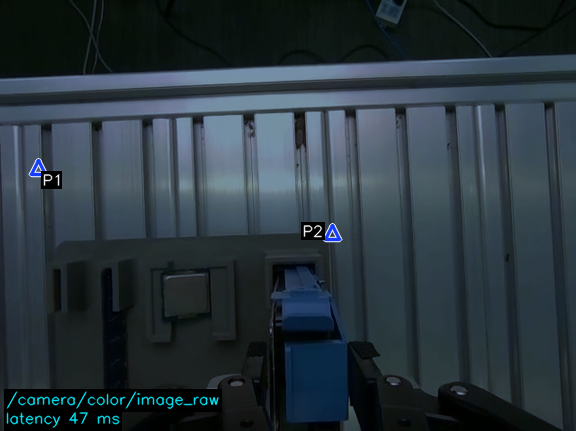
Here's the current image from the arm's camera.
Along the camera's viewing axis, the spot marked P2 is twenty-eight centimetres out.
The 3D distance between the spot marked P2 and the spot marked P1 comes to twenty-four centimetres.
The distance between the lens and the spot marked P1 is twenty-eight centimetres.
